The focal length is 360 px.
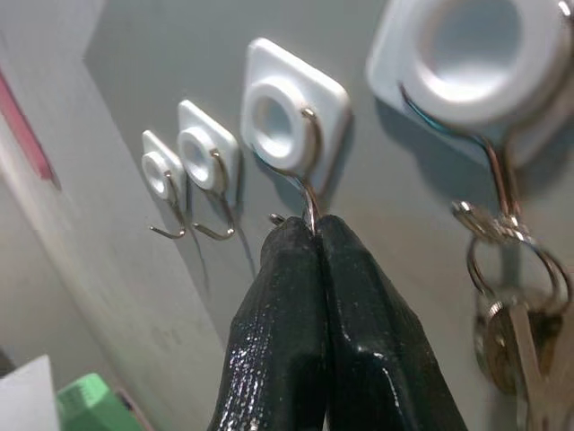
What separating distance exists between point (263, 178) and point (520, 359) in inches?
3.99

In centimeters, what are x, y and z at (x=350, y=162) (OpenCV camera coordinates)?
(1.9, -1.4, 10.8)

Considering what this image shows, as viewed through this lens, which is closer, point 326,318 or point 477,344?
point 326,318

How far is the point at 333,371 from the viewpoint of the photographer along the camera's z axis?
0.201 ft

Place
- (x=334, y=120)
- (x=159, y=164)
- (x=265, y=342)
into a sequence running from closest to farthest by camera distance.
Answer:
(x=265, y=342) < (x=334, y=120) < (x=159, y=164)

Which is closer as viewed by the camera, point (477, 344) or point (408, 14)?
point (408, 14)

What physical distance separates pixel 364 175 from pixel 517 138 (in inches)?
1.69

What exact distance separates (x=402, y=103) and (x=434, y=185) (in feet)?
0.070

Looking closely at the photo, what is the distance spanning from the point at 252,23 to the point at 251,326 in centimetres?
9.5

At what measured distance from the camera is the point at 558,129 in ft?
0.223

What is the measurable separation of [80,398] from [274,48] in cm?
103.9

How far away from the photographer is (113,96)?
0.772 feet

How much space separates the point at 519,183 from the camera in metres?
0.075

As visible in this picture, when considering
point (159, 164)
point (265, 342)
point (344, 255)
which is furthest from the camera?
point (159, 164)

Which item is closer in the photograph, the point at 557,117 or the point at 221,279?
the point at 557,117

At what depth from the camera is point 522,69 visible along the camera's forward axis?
63mm

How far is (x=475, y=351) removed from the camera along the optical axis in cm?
9.7

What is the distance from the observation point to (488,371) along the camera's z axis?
0.094m

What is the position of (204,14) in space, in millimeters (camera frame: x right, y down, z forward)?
(-29, -69, 130)

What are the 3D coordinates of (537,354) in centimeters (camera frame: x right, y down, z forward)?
(5.5, 3.2, 8.0)

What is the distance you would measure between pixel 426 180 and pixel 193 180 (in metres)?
0.136

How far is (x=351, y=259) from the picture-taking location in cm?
7.6

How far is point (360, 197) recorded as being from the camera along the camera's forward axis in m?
0.110
